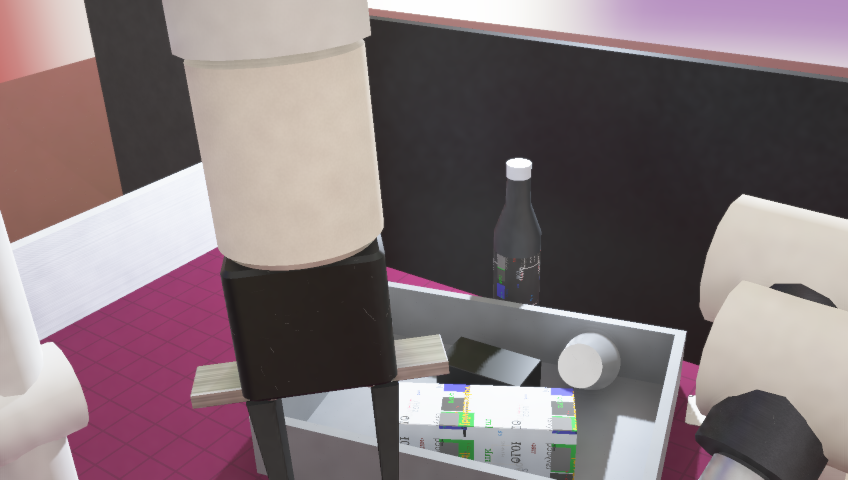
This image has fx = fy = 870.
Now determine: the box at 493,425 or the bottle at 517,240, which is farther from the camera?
bottle

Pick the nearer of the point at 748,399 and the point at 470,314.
point at 748,399

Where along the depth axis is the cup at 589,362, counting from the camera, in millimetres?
931

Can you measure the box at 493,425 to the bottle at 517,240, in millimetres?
281

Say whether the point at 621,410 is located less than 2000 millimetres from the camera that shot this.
yes

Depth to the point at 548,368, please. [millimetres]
1068

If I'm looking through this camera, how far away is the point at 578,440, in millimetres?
947

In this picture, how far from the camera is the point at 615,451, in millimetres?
930

